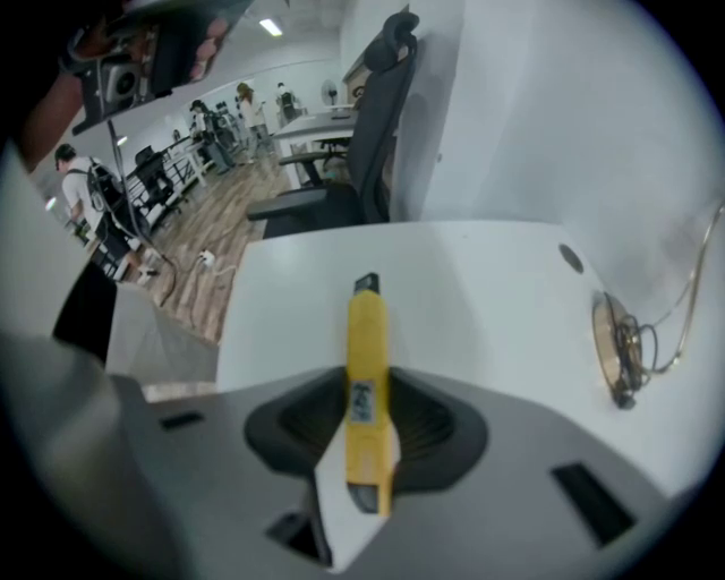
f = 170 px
Quick one: the point at (476,218) or the point at (307,168), which is farther out from the camera? point at (307,168)
The utility knife at pixel (365,375) further away than the point at (451,146)? (yes/no) No
Need the farther of the point at (374,306) and the point at (449,186) from the camera. point at (449,186)
distance camera the point at (502,164)
Answer in inches. Number only. 14.3
From the camera, how far is the point at (461,151), in inches? Number only. 15.0
I want to know how far the point at (449,186) is from the utility knife at pixel (365,375). Answer in inches. Number only. 23.9
